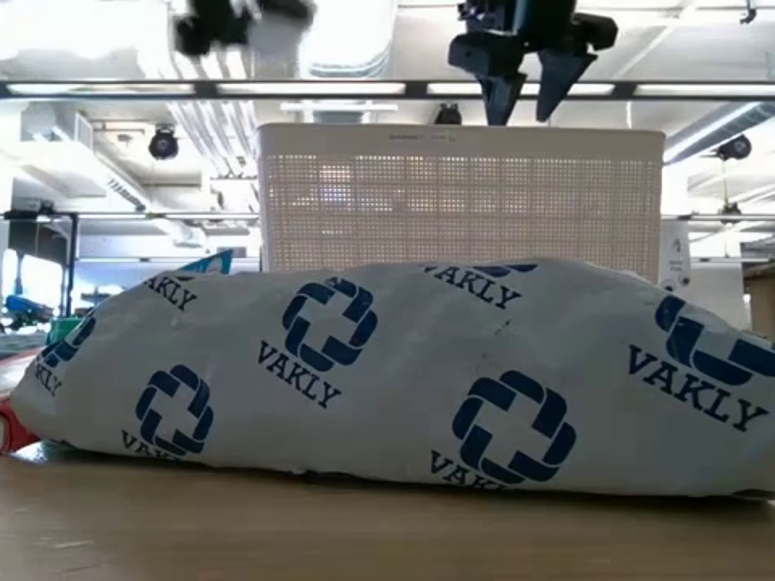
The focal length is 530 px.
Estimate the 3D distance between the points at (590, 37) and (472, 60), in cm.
17.5
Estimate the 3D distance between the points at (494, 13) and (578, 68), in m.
0.104
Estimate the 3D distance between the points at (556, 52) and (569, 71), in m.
0.026
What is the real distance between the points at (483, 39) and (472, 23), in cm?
9.7
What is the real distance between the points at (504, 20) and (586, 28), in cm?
9.1
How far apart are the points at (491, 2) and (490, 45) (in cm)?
8.6
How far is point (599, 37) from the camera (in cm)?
51.8
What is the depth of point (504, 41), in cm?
45.7
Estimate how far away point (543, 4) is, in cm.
47.2
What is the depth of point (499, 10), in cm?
50.5
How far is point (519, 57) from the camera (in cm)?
46.5
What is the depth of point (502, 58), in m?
0.455
